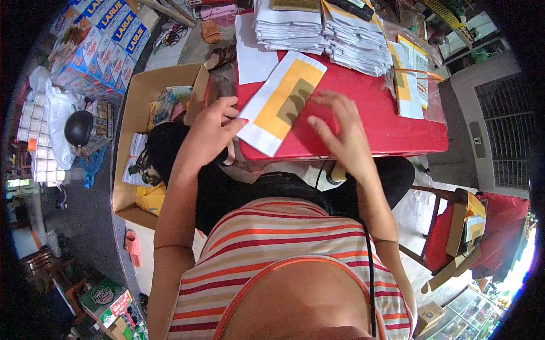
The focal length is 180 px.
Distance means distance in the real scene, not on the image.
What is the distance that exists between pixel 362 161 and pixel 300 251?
0.512ft

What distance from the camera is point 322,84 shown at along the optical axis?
1.063 ft

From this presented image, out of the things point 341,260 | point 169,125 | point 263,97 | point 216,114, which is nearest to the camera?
point 341,260

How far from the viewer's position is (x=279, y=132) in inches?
12.27

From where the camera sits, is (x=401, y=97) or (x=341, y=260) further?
(x=401, y=97)

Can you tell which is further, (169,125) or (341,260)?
(169,125)

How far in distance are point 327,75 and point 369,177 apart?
23.6cm

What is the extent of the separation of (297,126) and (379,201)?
8.13 inches

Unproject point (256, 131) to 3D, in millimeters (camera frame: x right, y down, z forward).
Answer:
(-32, -76, 301)

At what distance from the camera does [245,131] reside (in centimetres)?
29.5

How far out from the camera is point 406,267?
0.844 metres

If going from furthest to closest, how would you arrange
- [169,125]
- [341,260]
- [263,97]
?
[169,125] > [263,97] > [341,260]

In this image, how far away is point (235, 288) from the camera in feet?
0.476

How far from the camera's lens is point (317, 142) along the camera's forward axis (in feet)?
1.074

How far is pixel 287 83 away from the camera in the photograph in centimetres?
31.6

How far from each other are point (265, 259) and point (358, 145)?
0.198m

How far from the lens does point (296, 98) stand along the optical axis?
320 millimetres

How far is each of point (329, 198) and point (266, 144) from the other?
0.896ft

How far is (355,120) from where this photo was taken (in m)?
0.233

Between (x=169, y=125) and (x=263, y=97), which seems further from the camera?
(x=169, y=125)

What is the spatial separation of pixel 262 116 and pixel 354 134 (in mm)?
164

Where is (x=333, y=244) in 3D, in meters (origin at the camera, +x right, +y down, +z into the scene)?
(0.075, 0.088, 0.200)

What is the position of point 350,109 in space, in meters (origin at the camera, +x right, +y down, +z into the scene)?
(0.116, -0.101, 0.238)
